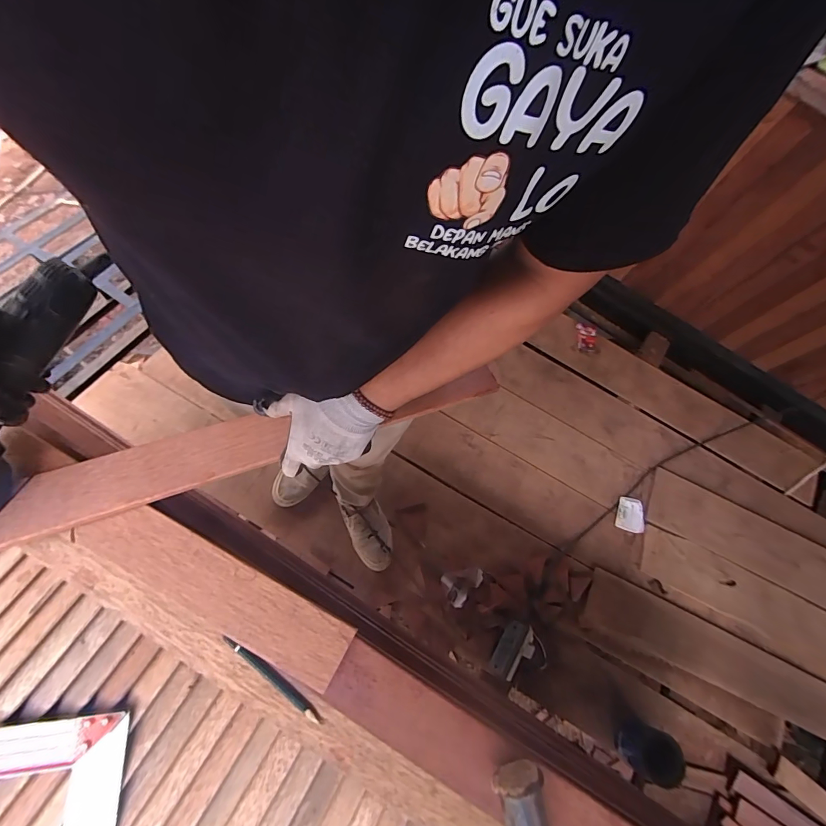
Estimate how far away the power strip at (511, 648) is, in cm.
105.6
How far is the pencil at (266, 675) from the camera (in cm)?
41.3
